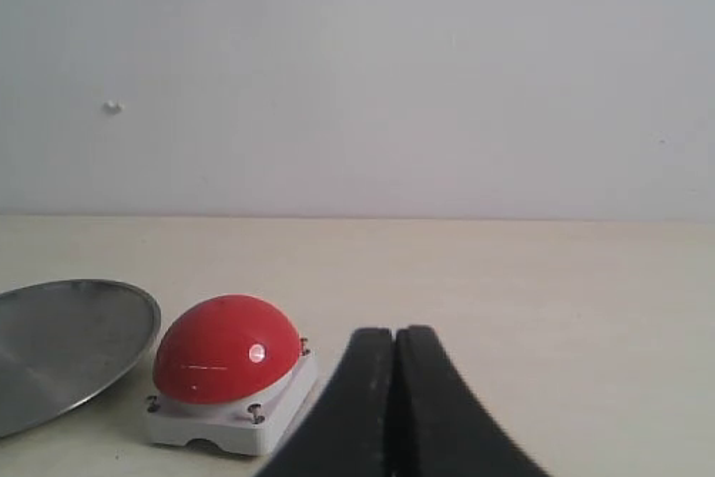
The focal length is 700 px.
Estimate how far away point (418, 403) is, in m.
0.090
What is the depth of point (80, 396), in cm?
47.4
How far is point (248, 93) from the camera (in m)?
0.707
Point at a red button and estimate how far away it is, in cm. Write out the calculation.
Location: (228, 346)
Opposite edges: (155, 384), (286, 319)
Span in the image = √((286 - 155)² + (384 - 319)²) = 146 px
Real span ≈ 8.7 cm
Depth = focal length · real span / span in the image = 700 · 8.7 / 146 = 41.7 cm
